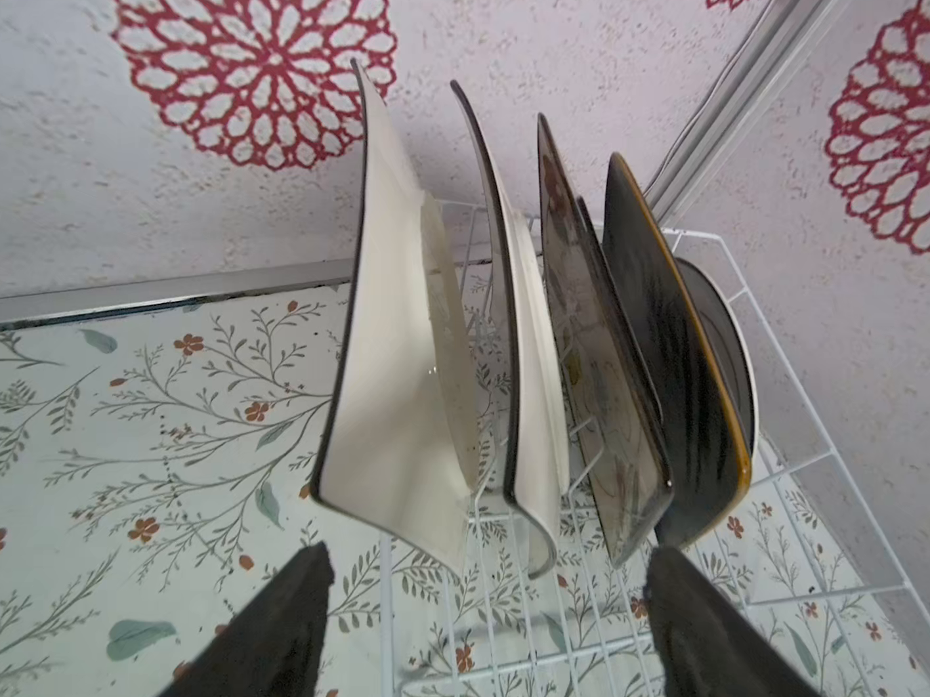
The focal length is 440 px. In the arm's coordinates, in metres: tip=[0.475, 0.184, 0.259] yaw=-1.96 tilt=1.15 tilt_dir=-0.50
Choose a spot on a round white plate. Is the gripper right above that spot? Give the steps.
Round white plate: at (732, 347)
Spot straight below the gripper: (396, 655)
Offset right in the picture: about 0.182 m
Offset up in the picture: about 0.144 m
Picture right, in the arm's axes = (cos(yaw), sin(yaw)) = (cos(-1.96), sin(-1.96)) = (-0.379, -0.925)
Picture up, in the arm's axes = (-sin(yaw), cos(yaw)) = (0.925, -0.379)
Move = offset right * picture right + offset up * picture up = 0.182 * (-0.379, -0.925) + 0.144 * (0.925, -0.379) = (0.064, -0.223) m
New position = tip + move = (0.475, 0.184) + (0.064, -0.223) = (0.539, -0.039) m
Distance to move = sqrt(0.064^2 + (-0.223)^2) = 0.232 m
Lined up (within 0.02 m)? 0.232 >= 0.02, so no
